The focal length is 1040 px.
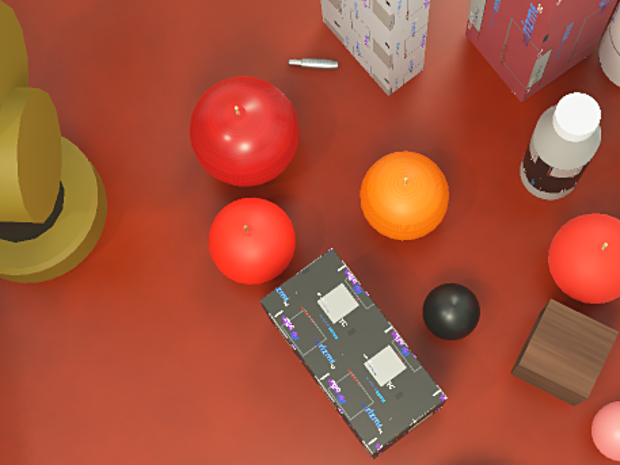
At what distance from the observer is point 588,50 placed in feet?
2.697

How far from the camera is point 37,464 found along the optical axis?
0.779 m

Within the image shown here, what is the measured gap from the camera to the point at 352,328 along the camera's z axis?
71.9 centimetres

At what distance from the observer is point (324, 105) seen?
2.755 ft

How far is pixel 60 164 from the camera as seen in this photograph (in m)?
0.739

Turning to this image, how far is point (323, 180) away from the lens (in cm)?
82.3

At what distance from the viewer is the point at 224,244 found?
0.757m

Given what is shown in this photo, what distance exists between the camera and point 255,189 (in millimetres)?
825

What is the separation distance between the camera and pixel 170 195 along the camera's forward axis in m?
0.828
